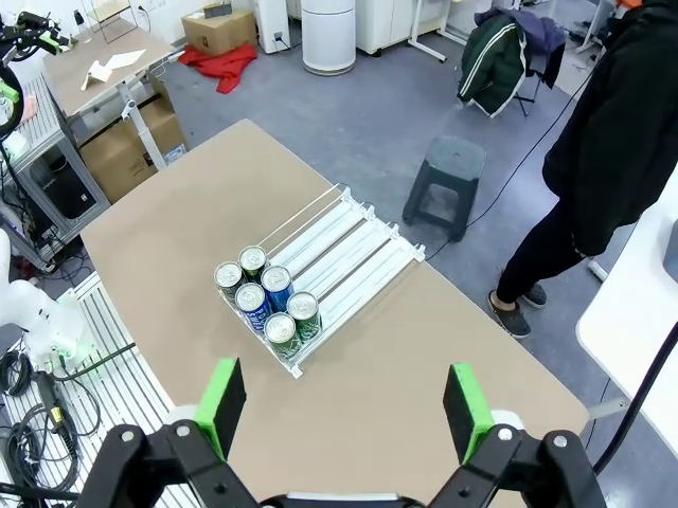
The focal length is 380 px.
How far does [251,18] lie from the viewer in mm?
2513

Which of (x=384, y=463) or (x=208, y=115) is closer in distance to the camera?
(x=384, y=463)

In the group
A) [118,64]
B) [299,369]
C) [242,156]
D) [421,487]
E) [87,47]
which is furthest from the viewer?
[87,47]

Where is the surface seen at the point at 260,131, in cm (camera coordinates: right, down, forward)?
(-21.9, -37.6, 103.0)

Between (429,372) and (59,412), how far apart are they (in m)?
0.903

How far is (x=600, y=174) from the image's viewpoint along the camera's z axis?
70.4 centimetres

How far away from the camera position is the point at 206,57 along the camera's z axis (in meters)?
2.643

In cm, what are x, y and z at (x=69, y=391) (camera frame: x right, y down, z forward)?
(-71.4, 34.1, 79.9)

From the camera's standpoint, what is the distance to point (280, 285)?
2.104 feet

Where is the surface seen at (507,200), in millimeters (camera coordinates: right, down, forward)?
(989, -363, 2028)

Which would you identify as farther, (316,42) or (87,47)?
(316,42)

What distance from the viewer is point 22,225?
1.737 meters

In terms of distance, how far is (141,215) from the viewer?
90.1 cm

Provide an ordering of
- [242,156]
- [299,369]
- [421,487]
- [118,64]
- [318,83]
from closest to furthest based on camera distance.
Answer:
[421,487], [299,369], [242,156], [118,64], [318,83]

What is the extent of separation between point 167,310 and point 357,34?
8.438 ft

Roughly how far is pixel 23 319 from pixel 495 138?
2581mm

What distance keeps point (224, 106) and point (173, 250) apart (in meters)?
1.947

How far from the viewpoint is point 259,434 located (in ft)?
2.130

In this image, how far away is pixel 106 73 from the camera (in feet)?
4.560

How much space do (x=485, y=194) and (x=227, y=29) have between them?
2.224 m

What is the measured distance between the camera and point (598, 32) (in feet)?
9.643

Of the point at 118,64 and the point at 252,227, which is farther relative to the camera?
the point at 118,64

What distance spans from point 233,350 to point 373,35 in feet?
8.331
